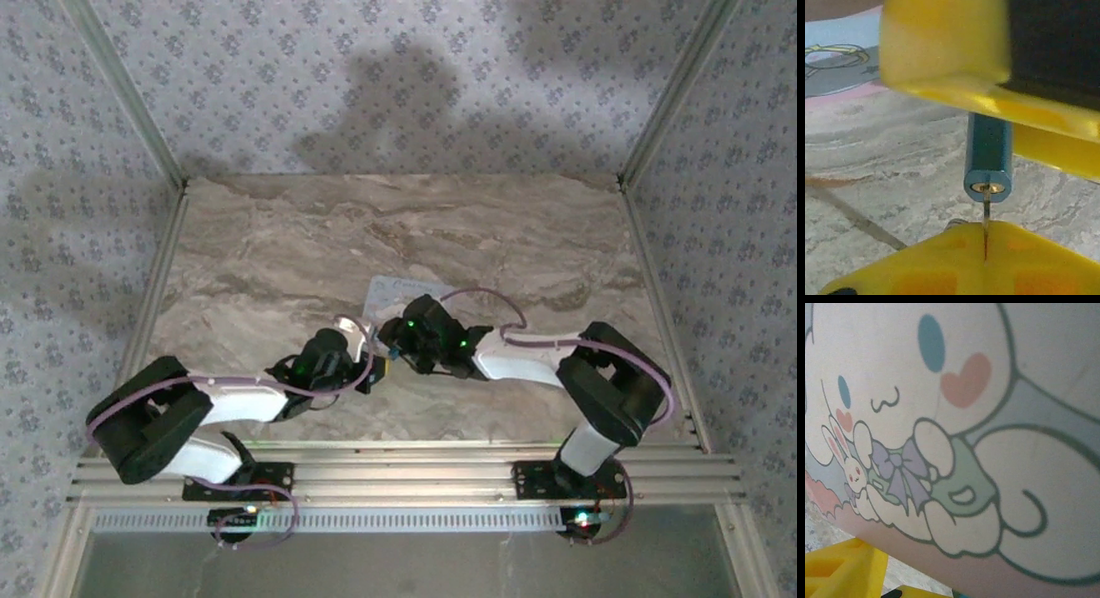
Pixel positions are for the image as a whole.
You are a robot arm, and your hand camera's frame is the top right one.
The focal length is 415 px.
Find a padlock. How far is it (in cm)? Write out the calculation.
Pixel: (987, 153)
Edges: (966, 156), (1011, 160)
Apparent size = sqrt((1011 - 966)**2 + (160 - 156)**2) = 45 px
True size ~ 1.0 cm
Distance from the camera = focal length * true size / apparent size = 415 * 1.0 / 45 = 9.2 cm
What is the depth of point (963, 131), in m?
0.15
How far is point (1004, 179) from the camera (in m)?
0.09
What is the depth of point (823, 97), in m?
0.13
